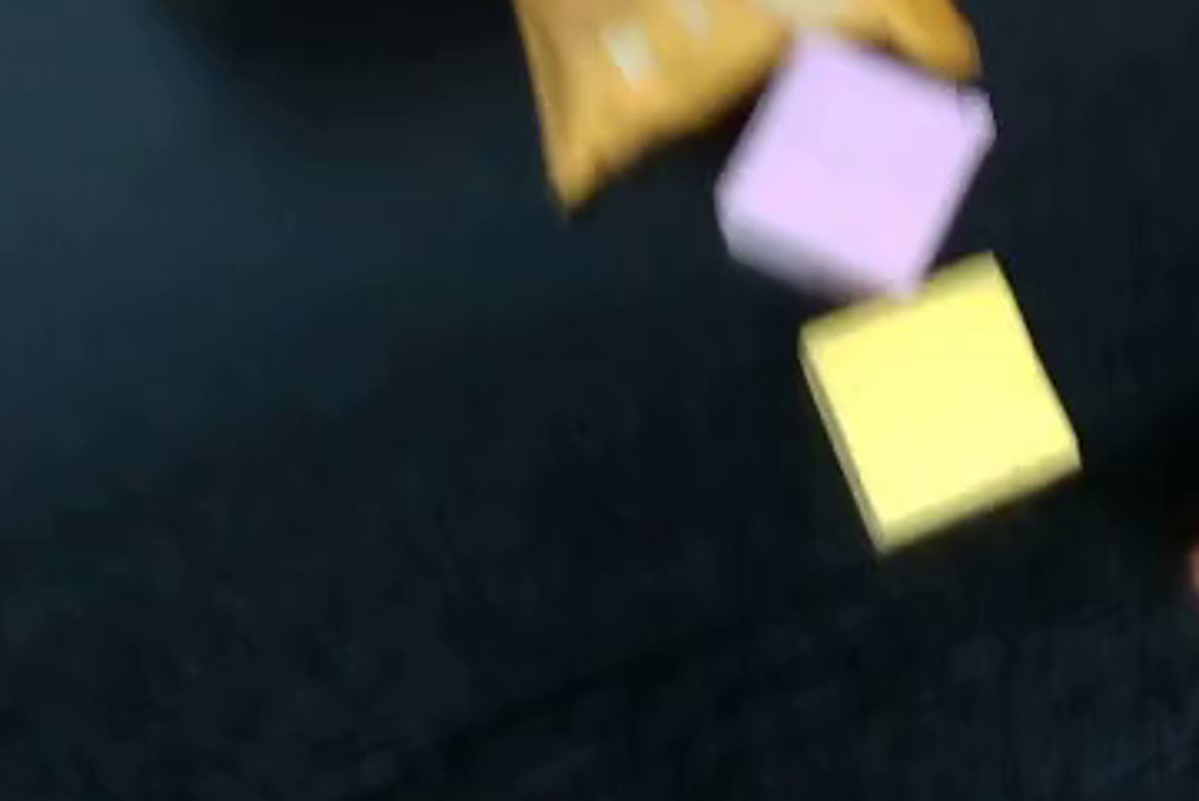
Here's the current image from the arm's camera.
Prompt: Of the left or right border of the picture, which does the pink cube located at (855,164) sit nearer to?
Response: Right

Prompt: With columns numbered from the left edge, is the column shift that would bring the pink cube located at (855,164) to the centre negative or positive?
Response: Negative

